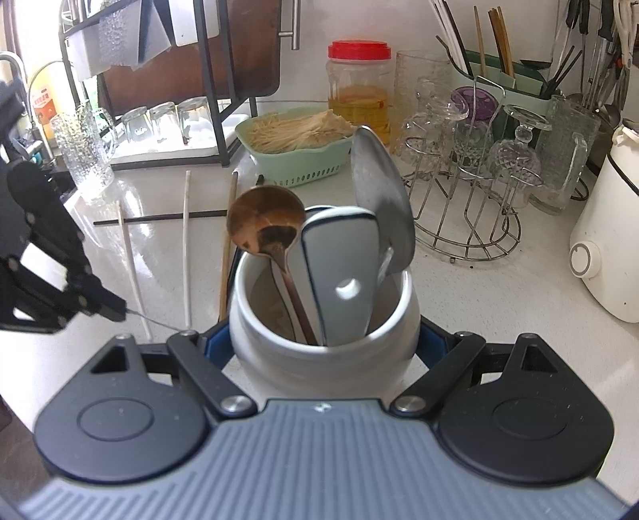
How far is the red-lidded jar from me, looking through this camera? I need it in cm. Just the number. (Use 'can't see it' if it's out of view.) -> 37.8
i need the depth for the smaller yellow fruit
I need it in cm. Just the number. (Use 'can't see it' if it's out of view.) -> can't see it
